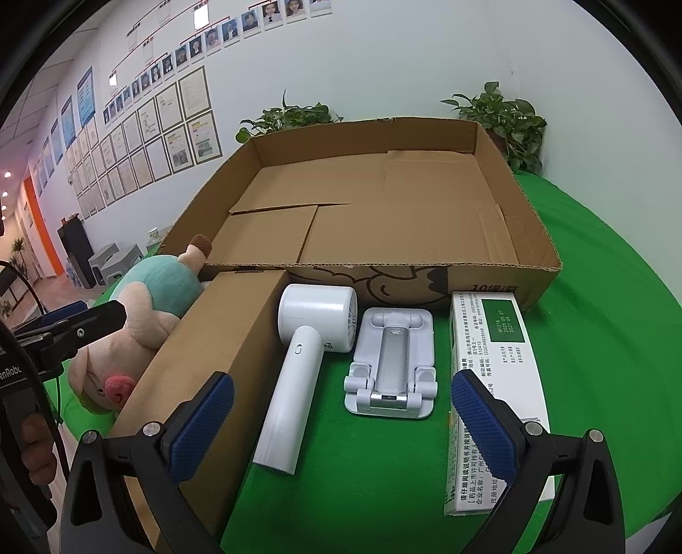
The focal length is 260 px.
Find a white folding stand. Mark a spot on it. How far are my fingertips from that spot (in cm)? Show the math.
Where the fingertips would meet: at (342, 365), depth ≈ 12.9 cm
White folding stand: at (391, 376), depth ≈ 17.2 cm
Forward = object depth - fingertip depth = 17.2 - 12.9 = 4.3 cm
Right of the fingertips ≈ 3.5 cm
Down from the fingertips ≈ 2.1 cm
Straight-line distance = √(forward² + right² + down²) = √(4.3² + 3.5² + 2.1²) = 5.9 cm
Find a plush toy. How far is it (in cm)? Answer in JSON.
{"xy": [160, 289], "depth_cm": 18.7}
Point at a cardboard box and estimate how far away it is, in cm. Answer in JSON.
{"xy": [489, 335], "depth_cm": 16.6}
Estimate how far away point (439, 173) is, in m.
0.38
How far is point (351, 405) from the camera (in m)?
0.17
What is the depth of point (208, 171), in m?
1.62
